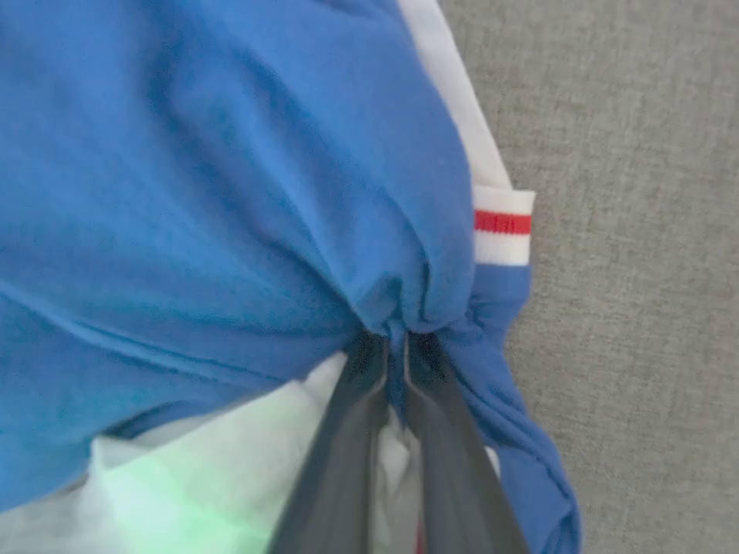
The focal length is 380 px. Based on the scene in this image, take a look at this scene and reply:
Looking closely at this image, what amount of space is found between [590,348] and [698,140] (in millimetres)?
62

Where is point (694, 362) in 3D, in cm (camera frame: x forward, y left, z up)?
(9.4, -8.8, -2.3)

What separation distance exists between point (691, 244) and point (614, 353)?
3.6 cm

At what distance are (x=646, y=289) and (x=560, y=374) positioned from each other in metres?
0.03

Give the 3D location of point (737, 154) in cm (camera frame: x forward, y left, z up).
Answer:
(8.9, -9.8, 3.3)

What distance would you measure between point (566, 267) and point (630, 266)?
0.057 ft

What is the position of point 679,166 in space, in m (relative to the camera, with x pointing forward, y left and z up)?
(0.091, -0.081, 0.029)

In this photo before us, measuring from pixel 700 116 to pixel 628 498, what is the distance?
0.11 m

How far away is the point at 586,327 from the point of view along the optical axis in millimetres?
96

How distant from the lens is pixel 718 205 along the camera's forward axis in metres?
0.09

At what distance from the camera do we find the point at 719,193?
0.09 m

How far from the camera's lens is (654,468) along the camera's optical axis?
9.9cm

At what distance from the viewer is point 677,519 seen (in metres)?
0.10

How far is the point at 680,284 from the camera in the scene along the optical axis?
0.09 metres

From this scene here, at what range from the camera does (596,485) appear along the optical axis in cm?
9.9

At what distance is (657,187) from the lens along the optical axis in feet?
0.30

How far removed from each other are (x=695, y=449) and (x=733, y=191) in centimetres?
7.2

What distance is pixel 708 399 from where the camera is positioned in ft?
0.31
